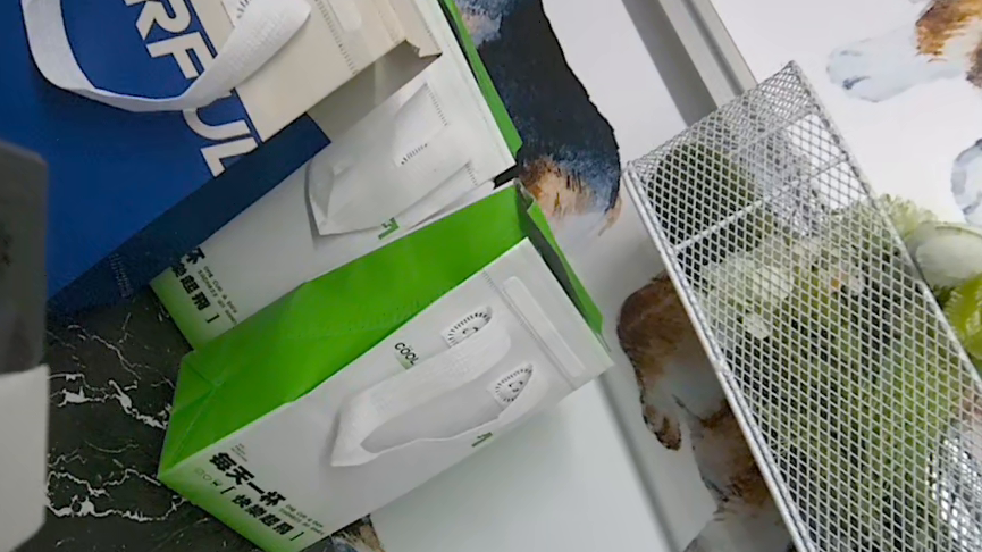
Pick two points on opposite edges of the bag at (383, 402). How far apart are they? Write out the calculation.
True span ~ 13.6 cm
Edges: (312, 281), (427, 478)
Span in the image = sqrt((427 - 312)**2 + (478 - 281)**2) = 228 px
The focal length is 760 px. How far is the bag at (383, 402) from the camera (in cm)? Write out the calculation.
Depth = focal length * true span / span in the image = 760 * 13.6 / 228 = 45.3 cm
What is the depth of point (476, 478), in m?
0.601
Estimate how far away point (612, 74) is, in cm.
60.6
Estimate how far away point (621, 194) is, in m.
0.588
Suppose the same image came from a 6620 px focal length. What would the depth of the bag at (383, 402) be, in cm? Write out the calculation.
Depth = focal length * true span / span in the image = 6620 * 13.6 / 228 = 394.9 cm
